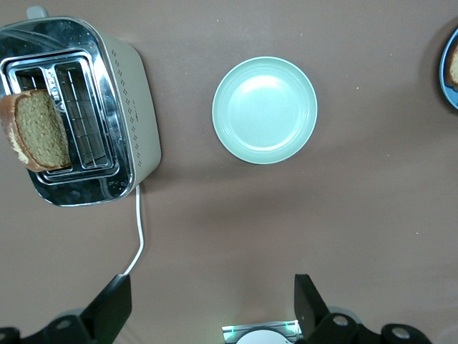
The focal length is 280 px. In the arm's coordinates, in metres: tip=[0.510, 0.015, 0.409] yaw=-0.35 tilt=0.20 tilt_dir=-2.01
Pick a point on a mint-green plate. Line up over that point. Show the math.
Mint-green plate: at (265, 100)
Spot straight below the gripper: (229, 148)
Error right in the image ≈ 0.071 m
Error up in the image ≈ 0.089 m
Image right, in the arm's axes = (cos(yaw), sin(yaw)) = (cos(-0.35), sin(-0.35)) = (0.939, -0.343)
Image up, in the arm's axes = (-sin(yaw), cos(yaw)) = (0.343, 0.939)
Move = error right * image right + error up * image up = 0.071 * (0.939, -0.343) + 0.089 * (0.343, 0.939) = (0.097, 0.059) m
Goal = tip + move = (0.510, 0.015) + (0.097, 0.059) = (0.607, 0.074) m
Distance to move = sqrt(0.097^2 + 0.059^2) = 0.114 m
Lined up to begin with (within 0.02 m)? 0.114 >= 0.02, so no
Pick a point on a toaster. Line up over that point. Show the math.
Toaster: at (91, 72)
Spot straight below the gripper: (229, 148)
Error right in the image ≈ -0.171 m
Error up in the image ≈ 0.137 m
Image right, in the arm's axes = (cos(yaw), sin(yaw)) = (cos(-0.35), sin(-0.35)) = (0.939, -0.343)
Image up, in the arm's axes = (-sin(yaw), cos(yaw)) = (0.343, 0.939)
Move = error right * image right + error up * image up = -0.171 * (0.939, -0.343) + 0.137 * (0.343, 0.939) = (-0.114, 0.187) m
Goal = tip + move = (0.510, 0.015) + (-0.114, 0.187) = (0.396, 0.202) m
Distance to move = sqrt((-0.114)^2 + 0.187^2) = 0.219 m
Lined up to begin with (within 0.02 m)? 0.219 >= 0.02, so no
